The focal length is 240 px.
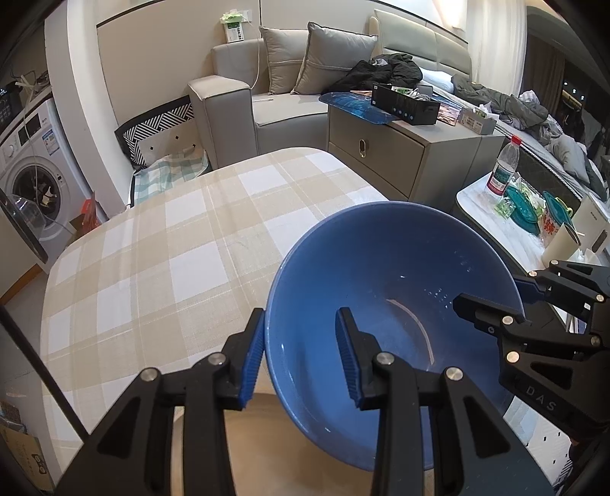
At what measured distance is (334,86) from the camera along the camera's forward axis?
1.007m

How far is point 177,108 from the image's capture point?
3.710 feet

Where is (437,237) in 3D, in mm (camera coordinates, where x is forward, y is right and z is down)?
(155, 102, -13)

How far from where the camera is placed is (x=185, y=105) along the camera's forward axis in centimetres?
114.8

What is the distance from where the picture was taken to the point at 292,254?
0.138 meters

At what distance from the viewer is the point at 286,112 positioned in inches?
35.74

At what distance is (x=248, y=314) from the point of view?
25.3 centimetres

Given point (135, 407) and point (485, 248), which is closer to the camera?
point (135, 407)

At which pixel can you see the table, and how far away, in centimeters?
[160, 244], 31.9 centimeters

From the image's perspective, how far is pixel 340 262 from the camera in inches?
6.57

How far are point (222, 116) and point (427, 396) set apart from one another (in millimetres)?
925

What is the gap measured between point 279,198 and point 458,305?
0.310 meters

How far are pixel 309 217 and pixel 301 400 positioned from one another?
0.904 ft

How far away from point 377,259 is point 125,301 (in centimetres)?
32.6

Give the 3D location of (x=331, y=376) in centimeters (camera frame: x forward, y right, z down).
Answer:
(13.9, 1.9, 8.1)

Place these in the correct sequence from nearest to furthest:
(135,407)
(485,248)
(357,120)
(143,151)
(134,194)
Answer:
(135,407)
(485,248)
(357,120)
(134,194)
(143,151)

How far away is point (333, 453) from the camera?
0.075 metres

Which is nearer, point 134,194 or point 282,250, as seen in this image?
point 282,250
